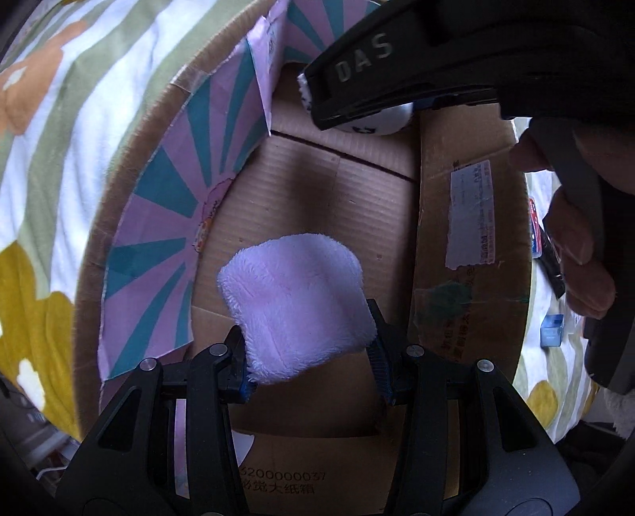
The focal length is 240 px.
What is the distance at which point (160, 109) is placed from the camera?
2.41 inches

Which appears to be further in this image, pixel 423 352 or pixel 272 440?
pixel 272 440

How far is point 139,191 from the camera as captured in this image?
65mm

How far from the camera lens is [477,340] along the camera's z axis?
9.9 centimetres

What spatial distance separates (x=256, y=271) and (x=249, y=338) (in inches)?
0.78

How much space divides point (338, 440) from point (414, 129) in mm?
263

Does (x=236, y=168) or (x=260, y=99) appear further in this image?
(x=236, y=168)

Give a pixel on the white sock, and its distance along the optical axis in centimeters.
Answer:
(381, 123), 11.8 centimeters

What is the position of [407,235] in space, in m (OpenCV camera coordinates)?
(0.071, -0.006, 0.184)

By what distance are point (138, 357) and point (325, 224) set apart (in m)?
0.14

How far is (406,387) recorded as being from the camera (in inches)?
2.36

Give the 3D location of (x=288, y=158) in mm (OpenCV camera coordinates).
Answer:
(-21, -63, 172)

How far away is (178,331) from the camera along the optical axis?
4.39 inches

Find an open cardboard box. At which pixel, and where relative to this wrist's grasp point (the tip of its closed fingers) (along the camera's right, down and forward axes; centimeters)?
(472, 246), offset (8.9, -3.3, -1.1)

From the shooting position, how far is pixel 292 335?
65mm

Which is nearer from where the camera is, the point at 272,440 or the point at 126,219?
the point at 126,219

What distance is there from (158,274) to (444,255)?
157mm

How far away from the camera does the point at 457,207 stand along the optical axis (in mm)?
137

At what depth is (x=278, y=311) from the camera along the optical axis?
0.07 meters
